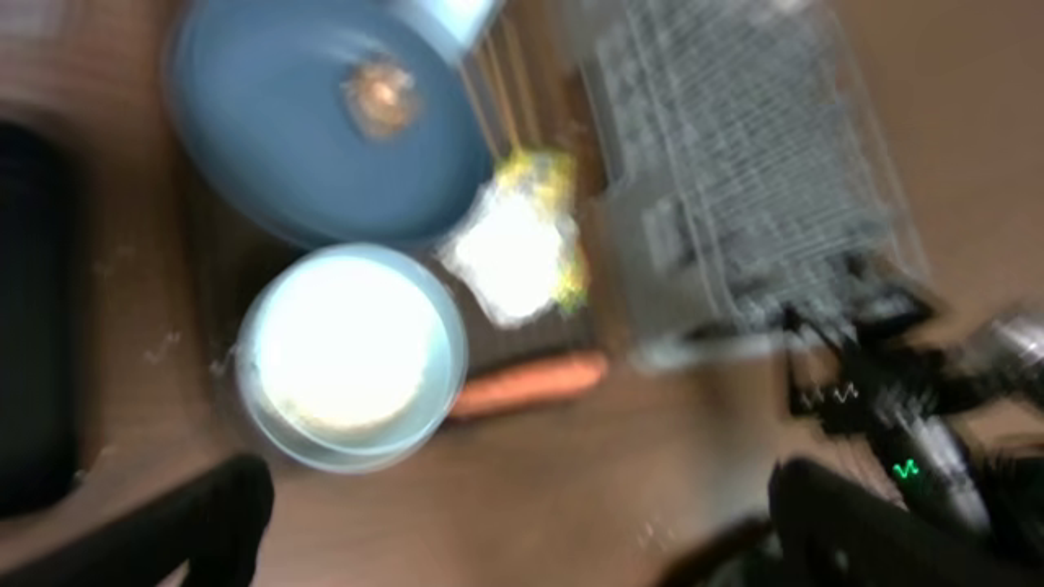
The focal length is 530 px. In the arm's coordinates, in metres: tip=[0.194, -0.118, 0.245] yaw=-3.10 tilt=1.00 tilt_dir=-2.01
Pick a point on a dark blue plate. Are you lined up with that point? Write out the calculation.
Dark blue plate: pixel (328, 185)
Where the gripper would land if lowered vertically: (253, 497)
Error right in the picture: about 0.009 m
Error up in the picture: about 0.200 m
Picture right, in the arm's axes = (cos(yaw), sin(yaw)) = (cos(-3.10), sin(-3.10)) = (-0.999, -0.042)
Picture up, in the arm's axes = (-sin(yaw), cos(yaw)) = (0.042, -0.999)
Move = error right * picture right + error up * picture up = 0.009 * (-0.999, -0.042) + 0.200 * (0.042, -0.999) = (-0.001, -0.200) m
Goal = tip + move = (0.194, -0.118) + (-0.001, -0.200) = (0.193, -0.318) m
Length of the move = sqrt((-0.001)^2 + (-0.200)^2) = 0.200 m
Lined up (within 0.02 m)? 0.200 >= 0.02, so no
